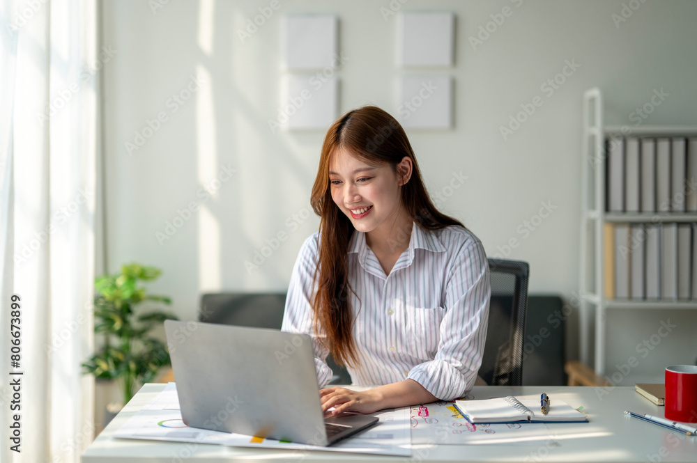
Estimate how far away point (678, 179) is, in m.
2.473
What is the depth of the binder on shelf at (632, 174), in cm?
249.4
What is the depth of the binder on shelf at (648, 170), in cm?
248.6
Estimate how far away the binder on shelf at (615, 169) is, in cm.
251.0
